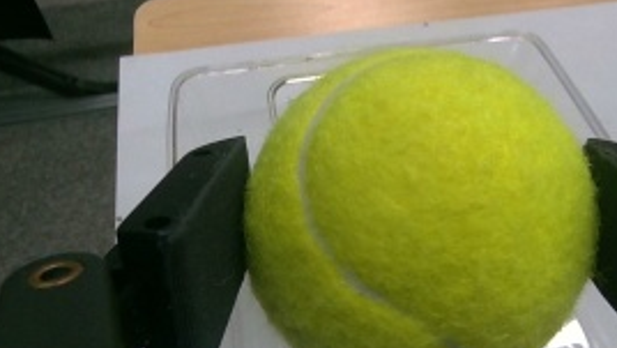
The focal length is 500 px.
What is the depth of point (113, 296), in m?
0.071
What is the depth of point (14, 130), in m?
1.145
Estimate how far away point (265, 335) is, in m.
0.212
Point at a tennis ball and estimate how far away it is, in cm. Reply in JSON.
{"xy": [420, 217], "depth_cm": 8.3}
